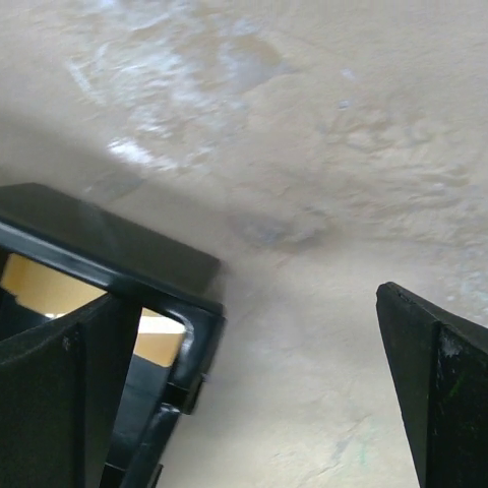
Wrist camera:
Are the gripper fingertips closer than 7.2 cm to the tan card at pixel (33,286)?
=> no
